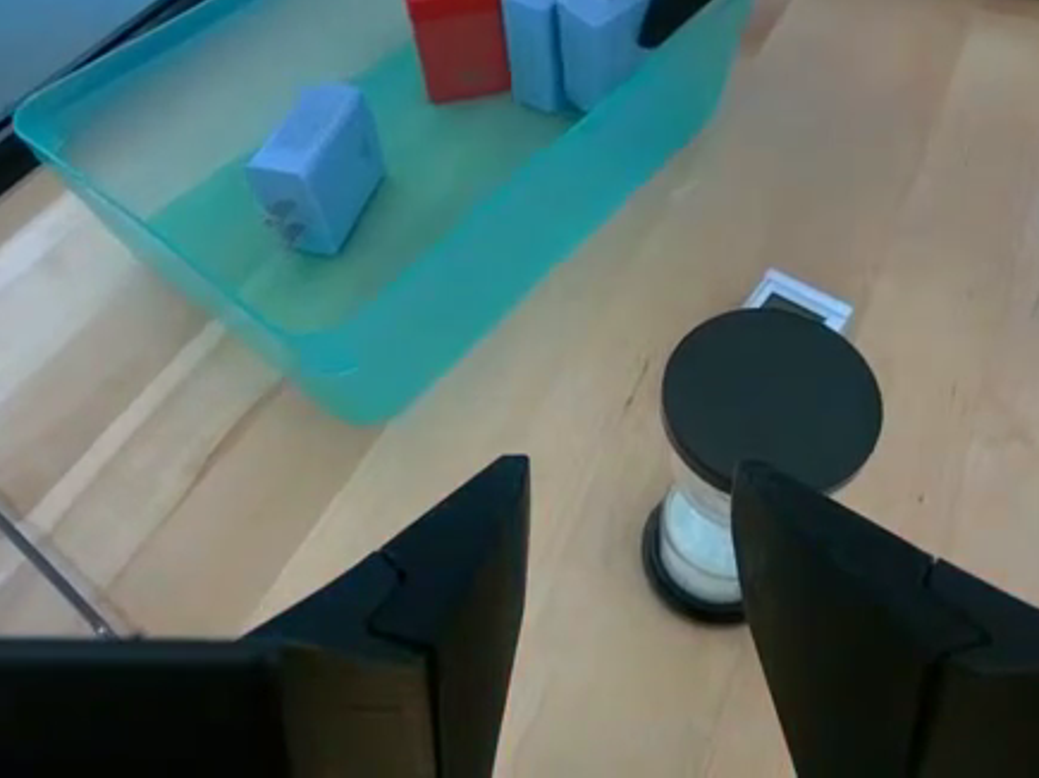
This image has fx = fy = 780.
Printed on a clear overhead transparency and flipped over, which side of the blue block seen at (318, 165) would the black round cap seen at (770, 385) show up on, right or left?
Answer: left
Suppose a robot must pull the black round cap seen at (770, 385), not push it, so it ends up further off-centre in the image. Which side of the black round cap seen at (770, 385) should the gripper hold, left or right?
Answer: right
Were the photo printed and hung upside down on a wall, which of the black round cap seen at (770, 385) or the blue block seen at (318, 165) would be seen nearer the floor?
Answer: the blue block
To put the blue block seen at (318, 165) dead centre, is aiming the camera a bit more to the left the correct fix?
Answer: yes
